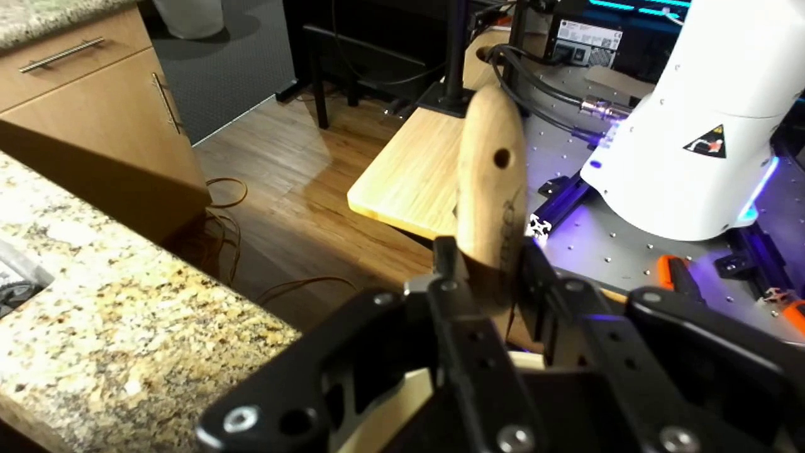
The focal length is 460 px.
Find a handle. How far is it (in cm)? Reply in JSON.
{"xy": [96, 41], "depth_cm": 112.5}
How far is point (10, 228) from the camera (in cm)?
57.7
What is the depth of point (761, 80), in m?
0.38
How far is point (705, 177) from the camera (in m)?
0.44
